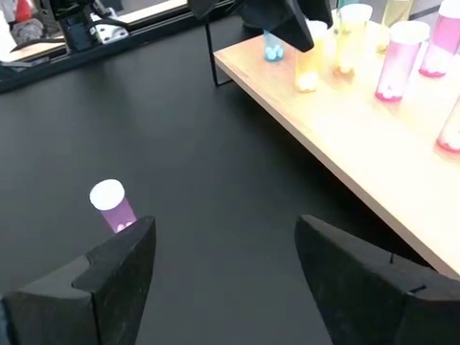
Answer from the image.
Q: Determine the axial distance between the fingertips and the blue bottle at (277, 53). A rough figure will do.
A: 287 mm
Q: How far ahead of the fingertips, along the approach axis, is the pink bottle at (409, 33)? A rough figure will do.
A: 173 mm
Q: The pink bottle at (409, 33): does the gripper go up or down in its camera picture to point straight at it?
A: up
